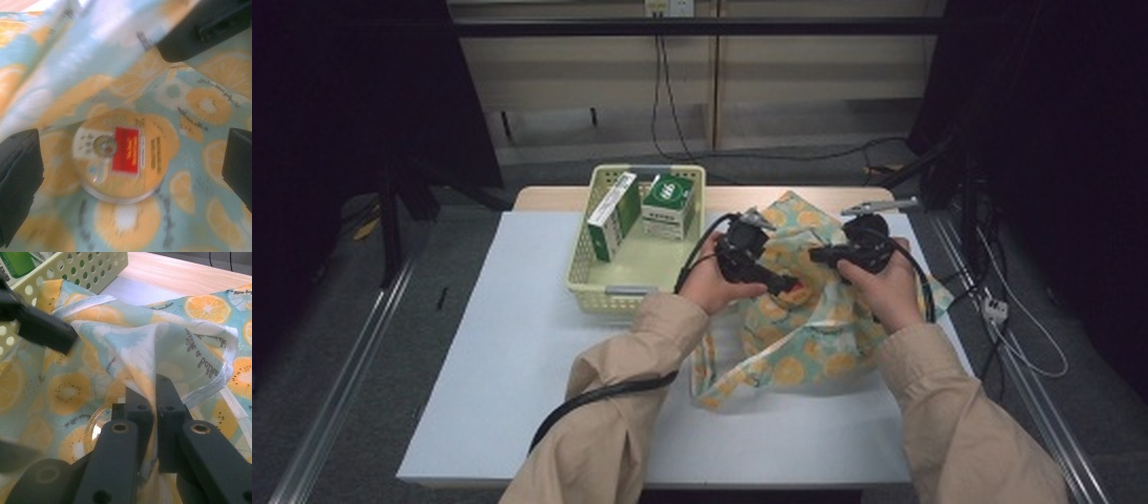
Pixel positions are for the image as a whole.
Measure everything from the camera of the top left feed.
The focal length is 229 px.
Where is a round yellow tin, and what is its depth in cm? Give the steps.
Location: (124, 157)
Edge pixels: (79, 173), (163, 140)
Apparent size = √((163 − 79)² + (173 − 140)²) = 90 px
Actual size ≈ 6.8 cm
Depth = focal length × actual size / apparent size = 229 × 6.8 / 90 = 17.3 cm
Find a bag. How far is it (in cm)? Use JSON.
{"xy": [212, 105], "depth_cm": 22.3}
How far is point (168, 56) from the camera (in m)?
0.109
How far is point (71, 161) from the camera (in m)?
0.168
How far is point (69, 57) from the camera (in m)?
0.099
